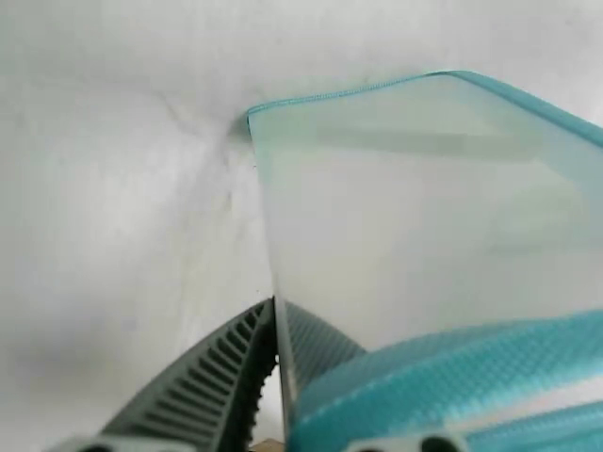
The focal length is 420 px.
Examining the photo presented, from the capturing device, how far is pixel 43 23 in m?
0.234

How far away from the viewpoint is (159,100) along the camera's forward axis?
24.2cm

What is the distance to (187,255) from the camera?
0.857 ft

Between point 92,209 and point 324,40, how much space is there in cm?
16.7

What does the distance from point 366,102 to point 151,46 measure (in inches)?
4.84

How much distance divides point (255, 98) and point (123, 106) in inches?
2.96

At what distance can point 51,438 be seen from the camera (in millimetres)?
288

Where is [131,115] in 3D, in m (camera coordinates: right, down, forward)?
(-0.097, -0.065, 0.244)

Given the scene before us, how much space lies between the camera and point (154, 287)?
0.266 meters

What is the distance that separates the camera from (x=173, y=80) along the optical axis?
0.240 metres

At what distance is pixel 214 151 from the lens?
9.75 inches

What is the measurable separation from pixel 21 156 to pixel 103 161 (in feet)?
0.158

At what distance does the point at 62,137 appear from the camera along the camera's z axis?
24.7 centimetres

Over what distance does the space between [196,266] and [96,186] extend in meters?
0.075

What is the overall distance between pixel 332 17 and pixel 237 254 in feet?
0.476

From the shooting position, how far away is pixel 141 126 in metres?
0.245

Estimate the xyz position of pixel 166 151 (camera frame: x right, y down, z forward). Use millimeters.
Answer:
(-79, -45, 248)

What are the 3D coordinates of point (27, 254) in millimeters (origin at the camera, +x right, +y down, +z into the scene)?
(-168, 16, 262)
